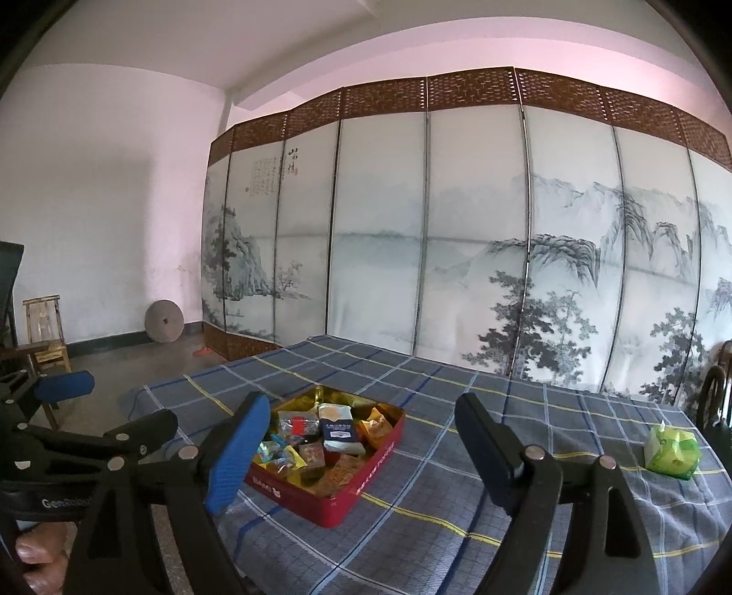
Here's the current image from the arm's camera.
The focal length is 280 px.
> How do point (x=459, y=494) and point (x=315, y=238) compare, which is closer to the camera?
point (x=459, y=494)
> Which sits further from the lens, point (x=592, y=401) or point (x=596, y=251)?
point (x=596, y=251)
> Say which is nearer to the lens: point (x=238, y=90) or point (x=189, y=407).
point (x=189, y=407)
> Determine whether point (x=226, y=298) is located at a distance greater than 100 centimeters from the camera. Return a boolean.
true
> Please estimate how far point (x=596, y=251) lies from point (x=459, y=494).
113.9 centimeters
